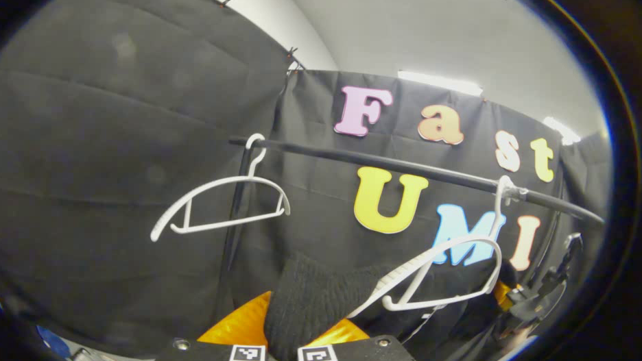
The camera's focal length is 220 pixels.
Prompt: how far away is the spot at (130, 206) from the rail at (426, 171)
Response: approx. 885 mm

Prompt: Work out how far the spot at (130, 206) is from the camera's viewpoint.
Response: approx. 565 mm

Prompt: I'm wondering how far the spot at (367, 125) is from the spot at (461, 214).
Response: approx. 760 mm

Prompt: What distance is there between the spot at (259, 275) and the spot at (213, 268)?
Response: approx. 254 mm

Prompt: depth check: the spot at (359, 23) beyond the spot at (367, 125)?
Response: yes

